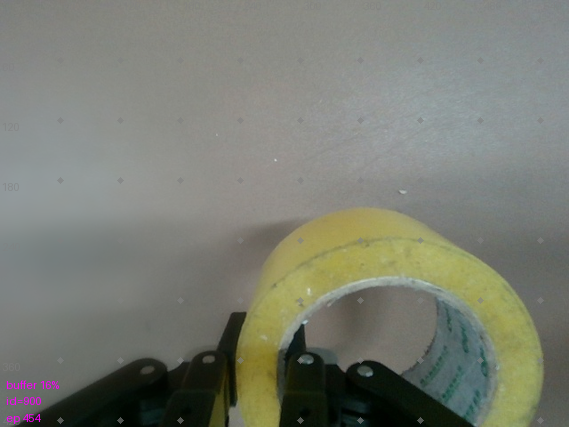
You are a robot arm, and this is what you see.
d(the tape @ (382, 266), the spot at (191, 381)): 0.071 m
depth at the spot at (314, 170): 0.224 m
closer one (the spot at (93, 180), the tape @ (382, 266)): The tape @ (382, 266)
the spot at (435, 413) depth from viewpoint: 0.092 m
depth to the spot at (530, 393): 0.122 m
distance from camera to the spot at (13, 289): 0.218 m
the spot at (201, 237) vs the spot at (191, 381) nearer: The spot at (191, 381)
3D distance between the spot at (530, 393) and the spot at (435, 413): 0.056 m
